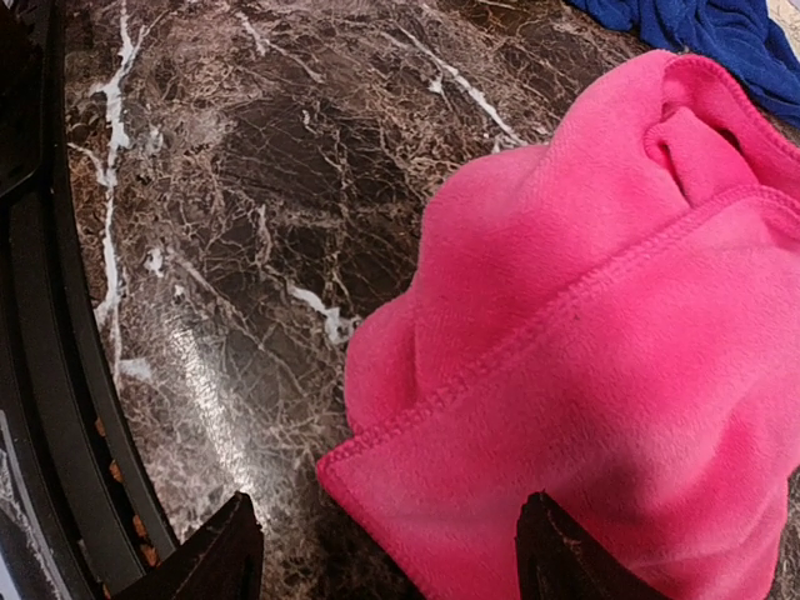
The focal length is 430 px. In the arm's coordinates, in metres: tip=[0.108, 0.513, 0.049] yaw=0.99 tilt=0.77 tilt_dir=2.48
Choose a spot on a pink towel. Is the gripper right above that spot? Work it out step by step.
Pink towel: at (588, 344)
Where the gripper would land: (384, 503)
Error right in the picture ~ 0.049 m
Error up in the picture ~ 0.040 m
Picture right, in the arm's axes = (cos(yaw), sin(yaw)) = (cos(0.99), sin(0.99)) = (0.549, 0.836)
Picture up, in the arm's axes = (-sin(yaw), cos(yaw)) = (-0.836, 0.549)
Move = error right * picture right + error up * picture up = 0.049 * (0.549, 0.836) + 0.040 * (-0.836, 0.549) = (-0.007, 0.063) m
New position = tip + move = (0.108, 0.513) + (-0.007, 0.063) = (0.101, 0.576) m
Distance to move = sqrt((-0.007)**2 + 0.063**2) = 0.063 m
Lined up (within 0.02 m)? 0.063 >= 0.02, so no
